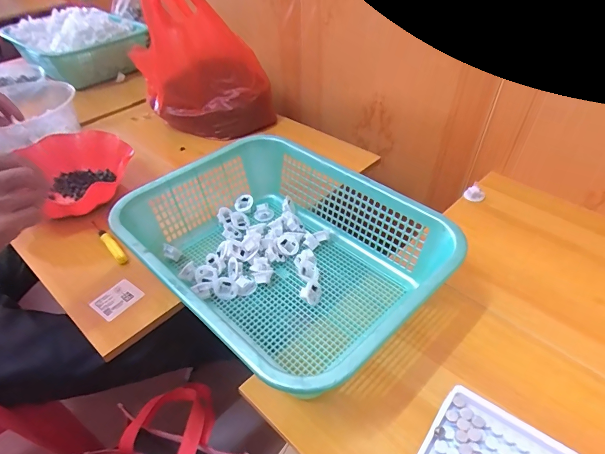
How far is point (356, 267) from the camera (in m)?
0.443
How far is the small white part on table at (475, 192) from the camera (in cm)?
63.7
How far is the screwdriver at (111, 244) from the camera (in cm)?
59.5
